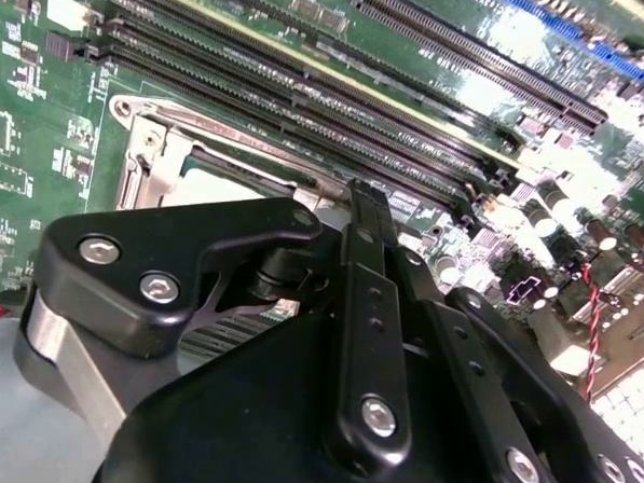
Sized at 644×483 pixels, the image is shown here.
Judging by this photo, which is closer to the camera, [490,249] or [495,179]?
[495,179]

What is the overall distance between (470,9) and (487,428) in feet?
0.384

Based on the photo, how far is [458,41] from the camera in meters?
0.122

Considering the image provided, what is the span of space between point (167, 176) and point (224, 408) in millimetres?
113

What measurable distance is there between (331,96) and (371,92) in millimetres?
13

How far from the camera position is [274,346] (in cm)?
7.7

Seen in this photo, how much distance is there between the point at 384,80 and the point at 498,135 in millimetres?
44

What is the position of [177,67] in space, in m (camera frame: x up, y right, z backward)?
(0.057, -0.047, -0.139)

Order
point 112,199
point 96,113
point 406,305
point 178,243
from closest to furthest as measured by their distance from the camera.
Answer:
1. point 178,243
2. point 406,305
3. point 96,113
4. point 112,199

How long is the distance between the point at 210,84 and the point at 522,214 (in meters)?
0.126

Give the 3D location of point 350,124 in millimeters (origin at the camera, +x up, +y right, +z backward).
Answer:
(40, 10, -145)

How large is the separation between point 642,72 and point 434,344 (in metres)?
0.110

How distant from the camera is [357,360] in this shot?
0.236 feet

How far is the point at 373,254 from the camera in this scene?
0.114 m

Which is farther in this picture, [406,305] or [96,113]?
[96,113]

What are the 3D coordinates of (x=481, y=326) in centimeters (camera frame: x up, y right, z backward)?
(-2.2, 4.1, -10.9)

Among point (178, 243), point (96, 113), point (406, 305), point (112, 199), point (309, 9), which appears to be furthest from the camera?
point (112, 199)

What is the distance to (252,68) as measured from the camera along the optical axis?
0.448 ft

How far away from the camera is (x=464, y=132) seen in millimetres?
142

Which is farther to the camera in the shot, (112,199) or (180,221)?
(112,199)

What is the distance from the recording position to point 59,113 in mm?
151

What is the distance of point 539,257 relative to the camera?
0.178 meters

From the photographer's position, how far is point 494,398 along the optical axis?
0.078 meters
